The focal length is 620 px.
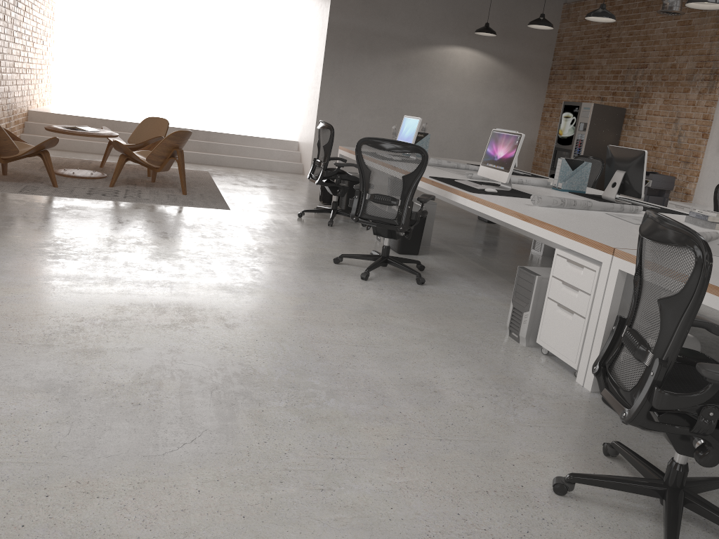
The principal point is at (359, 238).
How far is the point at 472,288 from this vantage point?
5.00m

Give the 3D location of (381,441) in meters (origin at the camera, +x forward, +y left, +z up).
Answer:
(2.50, -0.09, -0.82)

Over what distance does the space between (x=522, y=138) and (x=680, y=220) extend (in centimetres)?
137

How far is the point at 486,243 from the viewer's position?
6.95 m

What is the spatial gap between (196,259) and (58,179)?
3430mm

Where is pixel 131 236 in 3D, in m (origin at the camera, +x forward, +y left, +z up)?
(5.10, 1.87, 0.01)

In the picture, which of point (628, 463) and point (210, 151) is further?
point (210, 151)

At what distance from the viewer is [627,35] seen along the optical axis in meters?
9.58

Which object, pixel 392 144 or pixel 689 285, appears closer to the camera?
pixel 689 285

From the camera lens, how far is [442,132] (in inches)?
434

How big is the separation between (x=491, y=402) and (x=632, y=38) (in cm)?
830

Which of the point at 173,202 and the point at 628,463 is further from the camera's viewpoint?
the point at 173,202

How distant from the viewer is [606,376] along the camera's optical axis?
7.62 feet

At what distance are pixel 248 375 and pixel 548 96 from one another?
9906mm

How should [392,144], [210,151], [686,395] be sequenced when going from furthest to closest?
[210,151], [392,144], [686,395]

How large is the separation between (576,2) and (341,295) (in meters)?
8.81

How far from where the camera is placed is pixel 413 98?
1070 cm

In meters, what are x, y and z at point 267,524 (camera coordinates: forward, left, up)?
(1.93, 0.29, -0.89)

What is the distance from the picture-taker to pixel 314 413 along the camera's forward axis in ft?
8.70

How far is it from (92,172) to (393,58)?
17.1 ft

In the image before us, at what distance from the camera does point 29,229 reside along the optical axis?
16.0ft

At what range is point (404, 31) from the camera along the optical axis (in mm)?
10372

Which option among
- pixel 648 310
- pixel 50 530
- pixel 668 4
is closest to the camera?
pixel 50 530
